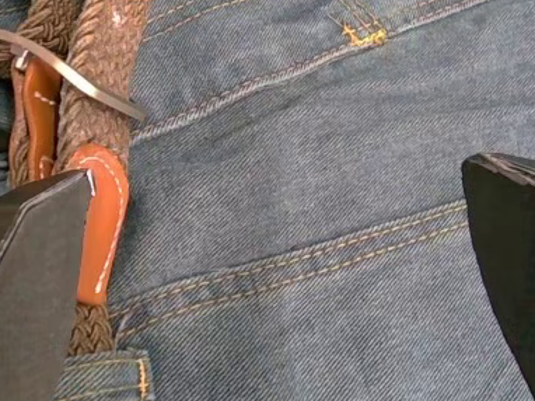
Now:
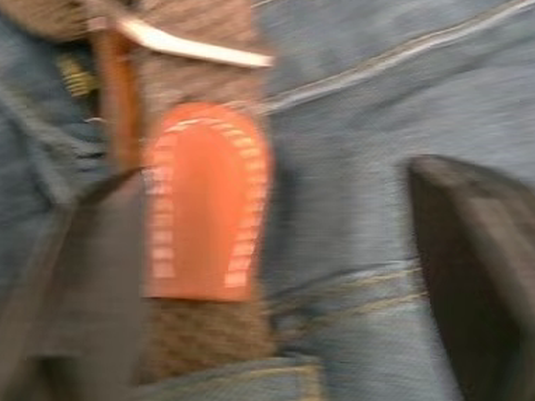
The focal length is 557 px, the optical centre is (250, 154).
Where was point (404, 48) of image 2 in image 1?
[233, 91]
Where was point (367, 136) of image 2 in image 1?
[198, 166]
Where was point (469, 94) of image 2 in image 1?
[284, 130]
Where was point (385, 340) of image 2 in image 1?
[205, 333]
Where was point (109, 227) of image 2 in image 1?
on the gripper
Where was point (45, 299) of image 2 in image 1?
on the gripper
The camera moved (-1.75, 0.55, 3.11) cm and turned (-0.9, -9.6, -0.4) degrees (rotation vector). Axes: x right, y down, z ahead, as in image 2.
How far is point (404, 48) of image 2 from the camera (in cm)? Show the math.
Same point in image 1: (233, 91)
Lens distortion: small
Corrected for the turn = (233, 91) rotated by (0.9, 9.6, 0.4) degrees = (327, 82)
Shift in x = 327 - 404 = -77 px
Pixels from centre = 327 - 250 = 77 px
Depth = (focal length * move right - pixels from centre * move ahead) / shift = (557 * (-1.75) - 77 * 3.11) / (-77) = (-974.75 - 239.47) / (-77) = -1214.22 / (-77) = 15.8 cm
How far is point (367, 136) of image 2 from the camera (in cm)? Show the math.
Same point in image 1: (198, 166)
Lens distortion: small
Corrected for the turn = (198, 166) rotated by (0.9, 9.6, 0.4) degrees = (292, 157)
Shift in x = 292 - 367 = -75 px
Pixels from centre = 292 - 250 = 42 px
Depth = (focal length * move right - pixels from centre * move ahead) / shift = (557 * (-1.75) - 42 * 3.11) / (-75) = (-974.75 - 130.62) / (-75) = -1105.37 / (-75) = 14.7 cm
